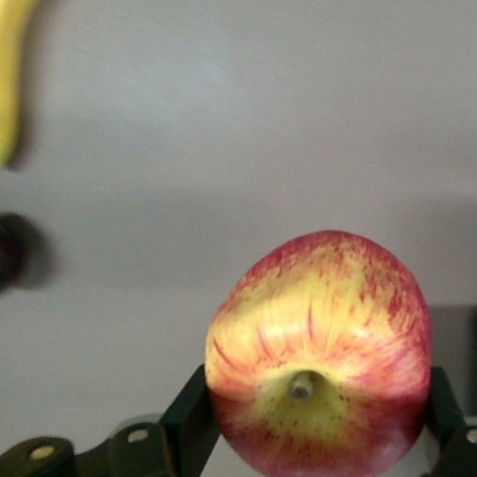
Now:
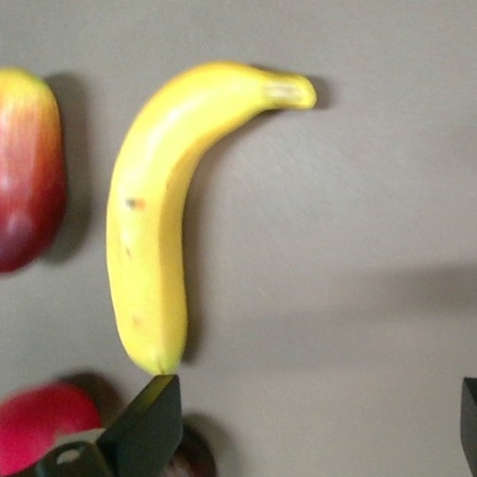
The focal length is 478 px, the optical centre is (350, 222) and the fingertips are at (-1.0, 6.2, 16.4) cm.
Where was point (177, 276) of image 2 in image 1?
[7, 87]
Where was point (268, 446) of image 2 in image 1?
[75, 250]
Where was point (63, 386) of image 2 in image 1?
out of view
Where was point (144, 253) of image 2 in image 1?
out of view
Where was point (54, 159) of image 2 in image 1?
out of view
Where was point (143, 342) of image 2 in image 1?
out of view
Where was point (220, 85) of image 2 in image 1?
out of view
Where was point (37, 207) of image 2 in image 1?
out of view
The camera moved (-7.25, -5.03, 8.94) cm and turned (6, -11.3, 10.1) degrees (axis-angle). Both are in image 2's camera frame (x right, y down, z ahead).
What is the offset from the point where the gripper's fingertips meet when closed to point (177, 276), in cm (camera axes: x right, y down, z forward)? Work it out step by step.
In image 1: (7, 87)
Lens distortion: small
Without the rotation = (7, 87) rotated by (-6, 11.3, -10.1) degrees = (126, 198)
Shift in y = 198 - 276 = -78 px
Pixels from centre = 198 - 222 = -24 px
Depth = (focal length * move down - pixels from centre * move ahead) / shift = (478 * (-5.03) - (-24) * 8.94) / (-78) = (-2404.34 - (-214.56)) / (-78) = -2189.78 / (-78) = 28.1 cm
Right of the camera = (x - centre x) * depth / focal length = (177 - 350) * 28.1 / 478 = -10.2 cm
Down from the camera = (y - centre y) * depth / focal length = (276 - 222) * 28.1 / 478 = 3.2 cm
From the fingertips = (right, down, depth) - fingertips = (-10.2, 3.2, 28.1) - (-1.0, 6.2, 16.4) = (-9.2, -3.0, 11.7) cm
If I closed now, would that point be between the fingertips? no
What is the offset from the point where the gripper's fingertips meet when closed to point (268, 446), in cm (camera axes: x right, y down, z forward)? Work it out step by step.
In image 1: (75, 250)
Lens distortion: small
Without the rotation = (75, 250) rotated by (-6, 11.3, -10.1) degrees = (198, 333)
Shift in y = 333 - 446 = -113 px
Pixels from centre = 333 - 222 = 111 px
Depth = (focal length * move down - pixels from centre * move ahead) / shift = (478 * (-5.03) - 111 * 8.94) / (-113) = (-2404.34 - 992.34) / (-113) = -3396.68 / (-113) = 30.1 cm
Right of the camera: about -5.2 cm
Down from the camera: about 14.2 cm
From the fingertips = (right, down, depth) - fingertips = (-5.2, 14.2, 30.1) - (-1.0, 6.2, 16.4) = (-4.2, 8.0, 13.7) cm
If I closed now, would that point be between the fingertips? no
